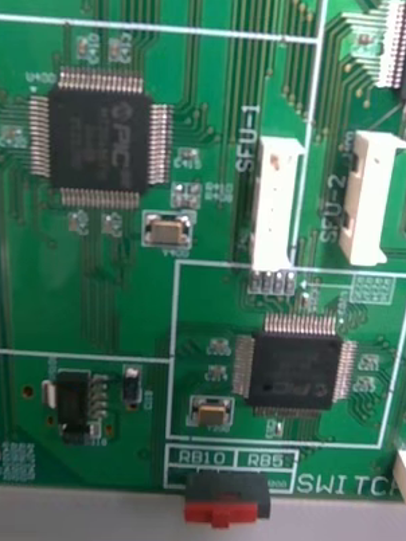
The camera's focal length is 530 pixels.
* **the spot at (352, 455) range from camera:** 6.7 cm
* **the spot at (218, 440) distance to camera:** 6.6 cm
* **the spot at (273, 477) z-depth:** 6.9 cm
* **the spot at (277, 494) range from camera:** 7.0 cm
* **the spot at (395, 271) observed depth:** 5.6 cm
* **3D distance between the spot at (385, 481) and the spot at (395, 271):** 2.9 cm
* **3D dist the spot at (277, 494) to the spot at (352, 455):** 1.1 cm
